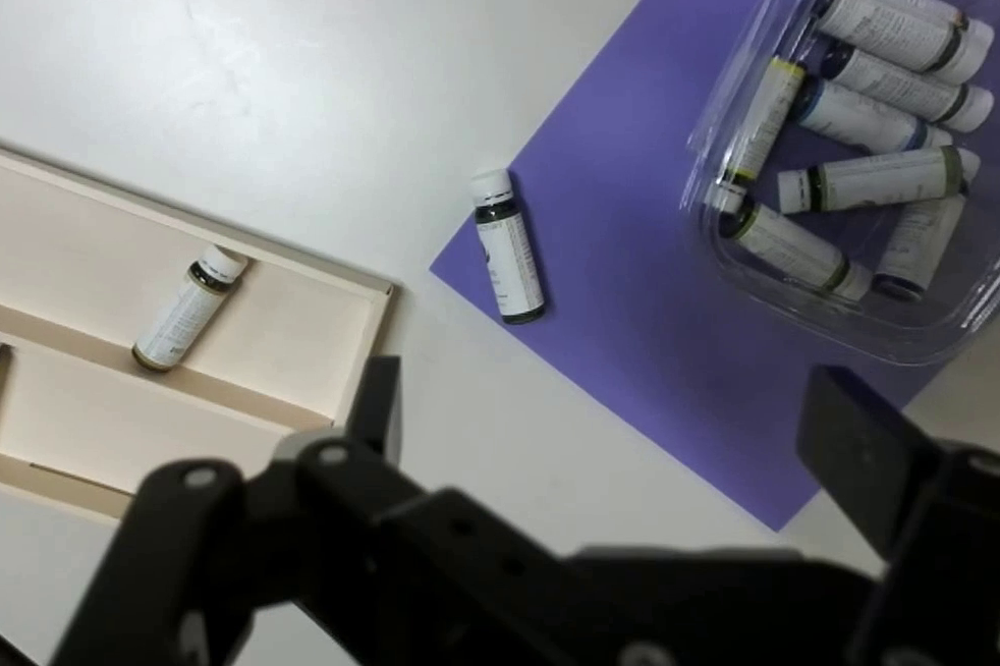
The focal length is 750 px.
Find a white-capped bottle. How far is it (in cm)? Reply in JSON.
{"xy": [500, 224], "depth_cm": 37.7}
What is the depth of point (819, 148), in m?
0.38
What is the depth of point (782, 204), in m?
0.38
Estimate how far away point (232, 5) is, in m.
0.38
